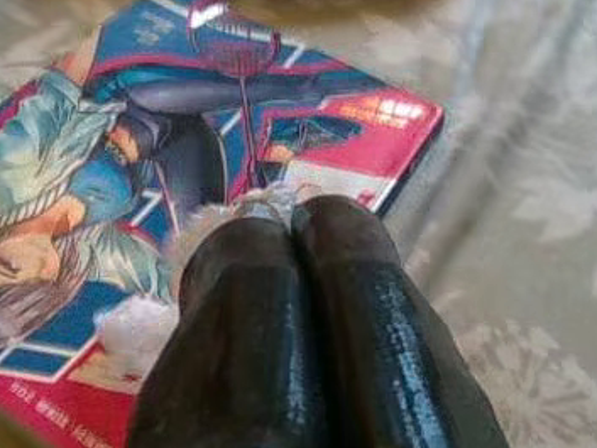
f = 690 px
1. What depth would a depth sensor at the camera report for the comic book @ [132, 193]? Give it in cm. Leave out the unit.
24.9
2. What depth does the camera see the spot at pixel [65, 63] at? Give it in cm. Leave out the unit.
28.1
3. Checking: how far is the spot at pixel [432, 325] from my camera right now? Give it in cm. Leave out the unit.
7.2
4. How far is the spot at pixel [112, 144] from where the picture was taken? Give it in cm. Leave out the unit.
26.3
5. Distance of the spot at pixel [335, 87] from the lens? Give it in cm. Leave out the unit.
30.2
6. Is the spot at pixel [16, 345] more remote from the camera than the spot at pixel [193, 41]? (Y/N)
N.
